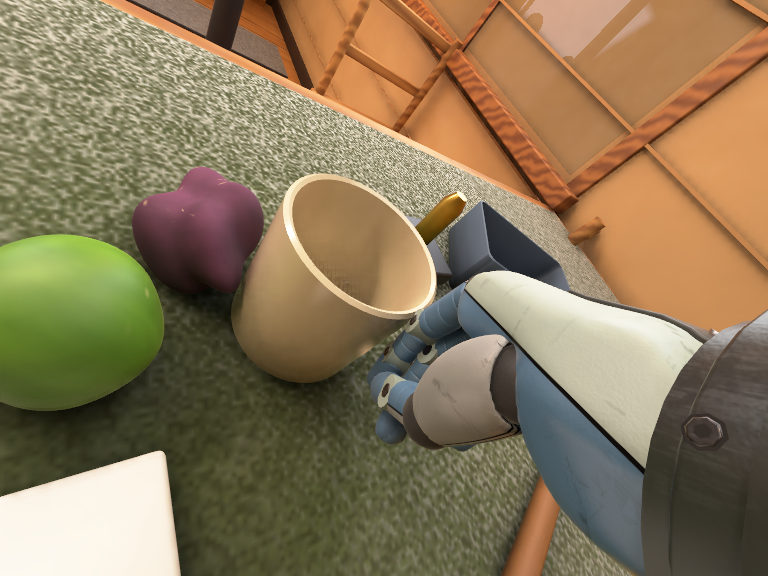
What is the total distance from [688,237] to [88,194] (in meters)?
1.04

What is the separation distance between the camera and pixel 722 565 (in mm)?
30

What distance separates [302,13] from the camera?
7.518 feet

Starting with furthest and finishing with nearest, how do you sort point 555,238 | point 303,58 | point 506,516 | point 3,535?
point 303,58
point 555,238
point 506,516
point 3,535

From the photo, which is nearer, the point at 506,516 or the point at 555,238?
the point at 506,516

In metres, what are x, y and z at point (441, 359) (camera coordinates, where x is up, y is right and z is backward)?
(-0.019, 0.016, -0.088)

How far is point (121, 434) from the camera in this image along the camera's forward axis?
0.14m

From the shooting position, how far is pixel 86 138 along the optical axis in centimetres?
20.3

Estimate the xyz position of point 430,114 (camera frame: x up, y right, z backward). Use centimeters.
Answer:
(72.6, 19.5, -136.1)

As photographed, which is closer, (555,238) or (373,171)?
(373,171)

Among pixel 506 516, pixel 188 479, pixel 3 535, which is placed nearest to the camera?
pixel 3 535

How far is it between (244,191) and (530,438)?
0.17 meters

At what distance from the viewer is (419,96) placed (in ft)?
4.31

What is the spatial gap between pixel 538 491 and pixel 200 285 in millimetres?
283

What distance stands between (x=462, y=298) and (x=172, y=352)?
5.88 inches

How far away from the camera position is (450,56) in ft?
3.97

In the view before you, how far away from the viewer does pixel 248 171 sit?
273mm

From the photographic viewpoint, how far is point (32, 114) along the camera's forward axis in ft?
0.63

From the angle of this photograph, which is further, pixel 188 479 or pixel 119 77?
pixel 119 77

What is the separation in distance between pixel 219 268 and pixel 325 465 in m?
0.12

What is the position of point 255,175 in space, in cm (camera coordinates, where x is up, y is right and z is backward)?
(9.5, -10.9, -27.5)

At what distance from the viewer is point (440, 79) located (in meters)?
1.33

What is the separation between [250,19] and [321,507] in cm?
307.8
